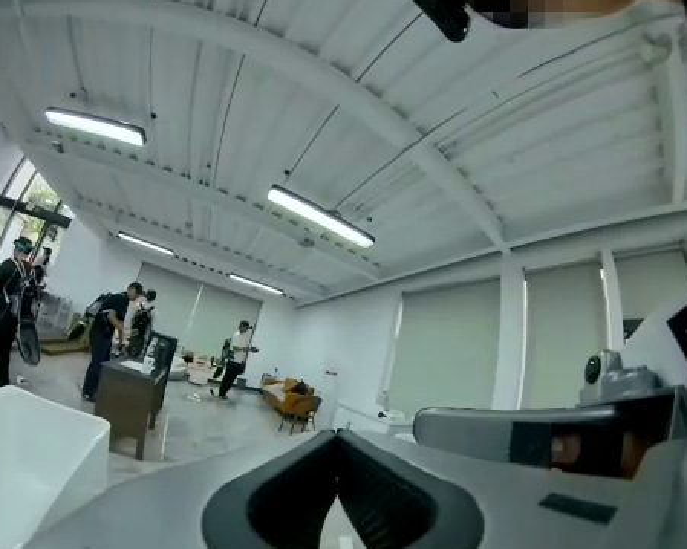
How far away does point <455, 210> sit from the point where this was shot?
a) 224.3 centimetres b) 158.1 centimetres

a

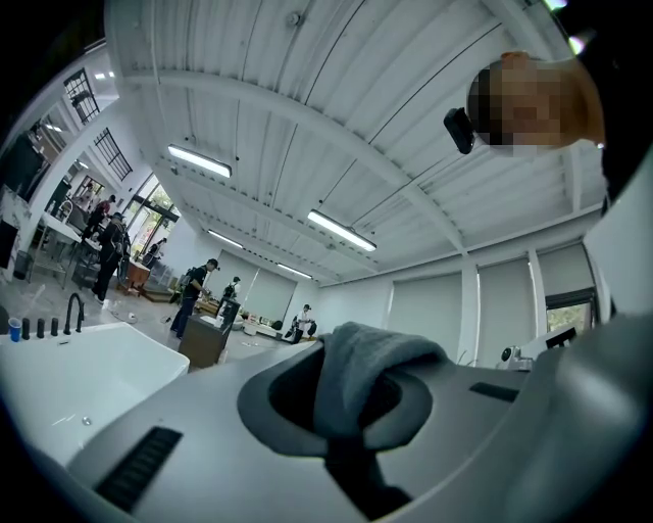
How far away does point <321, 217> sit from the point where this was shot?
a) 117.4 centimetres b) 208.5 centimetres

b

